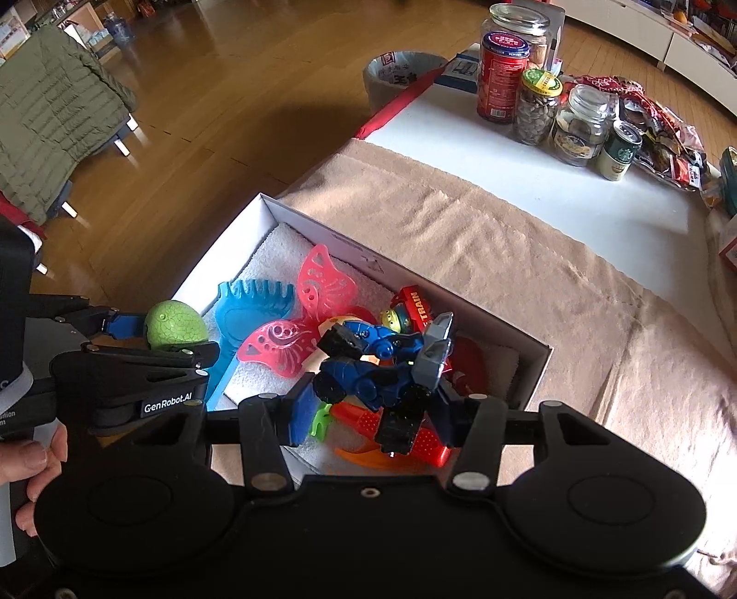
The spot at pixel column 135, row 132 vs the spot at pixel column 303, row 335, which is nearer the lens?
A) the spot at pixel column 303, row 335
B) the spot at pixel column 135, row 132
Answer: A)
Tell me if the spot at pixel column 301, row 155 is beyond 60 in from the camera.
A) Yes
B) No
Answer: B)
how much further back is the spot at pixel column 94, row 163 compared to the spot at pixel column 507, row 477
A) 16 in
B) 33 in
Answer: B)
Tell me how far into the scene the spot at pixel column 585, row 244 sits, measured from the camera.
A) 15 in
B) 7 in
C) 3 in
D) 1 in
Answer: A)
Please compute the straight-line distance between the spot at pixel column 303, row 335 and the spot at pixel column 507, row 477.
A) 56 in
B) 9 in
C) 31 in
D) 17 in
Answer: B)
How far apart are the spot at pixel column 135, row 132 and the spot at pixel column 94, row 163 in real space, point to point?
A) 29 in
B) 10 in
C) 48 in
D) 17 in
Answer: B)
